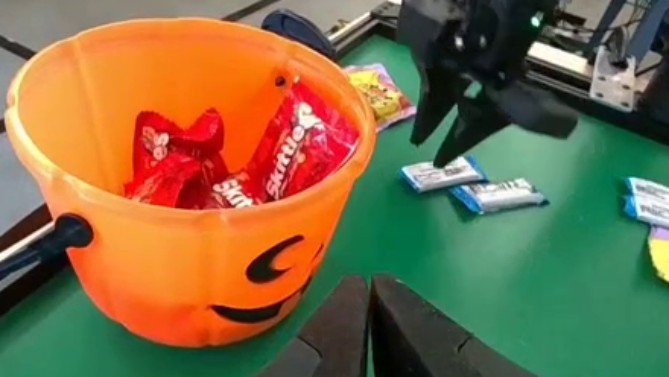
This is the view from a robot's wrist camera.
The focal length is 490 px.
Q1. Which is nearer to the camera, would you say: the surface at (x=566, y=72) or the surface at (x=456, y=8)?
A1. the surface at (x=456, y=8)

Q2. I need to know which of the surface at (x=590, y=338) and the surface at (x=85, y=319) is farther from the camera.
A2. the surface at (x=590, y=338)

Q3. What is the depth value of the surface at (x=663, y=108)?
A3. around 0.567 m

